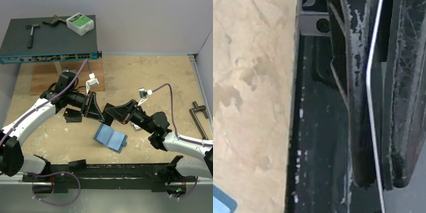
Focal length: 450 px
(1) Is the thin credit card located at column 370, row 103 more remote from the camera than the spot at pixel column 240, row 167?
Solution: nope
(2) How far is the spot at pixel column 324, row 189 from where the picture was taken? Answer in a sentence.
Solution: Its depth is about 17.4 inches.
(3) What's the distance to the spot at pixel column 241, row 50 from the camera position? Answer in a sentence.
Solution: The spot at pixel column 241, row 50 sits about 17.7 inches away.
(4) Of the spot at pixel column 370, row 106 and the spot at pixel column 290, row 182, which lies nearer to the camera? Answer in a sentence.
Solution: The spot at pixel column 370, row 106 sits closer.
